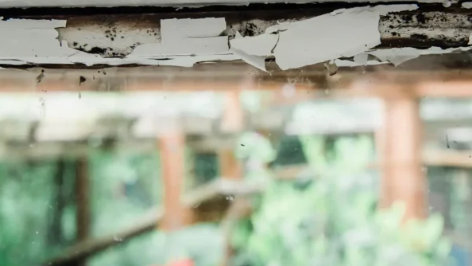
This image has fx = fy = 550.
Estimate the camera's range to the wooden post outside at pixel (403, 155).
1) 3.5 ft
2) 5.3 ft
2) 5.3 ft
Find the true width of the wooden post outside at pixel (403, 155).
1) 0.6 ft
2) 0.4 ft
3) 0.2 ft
2) 0.4 ft
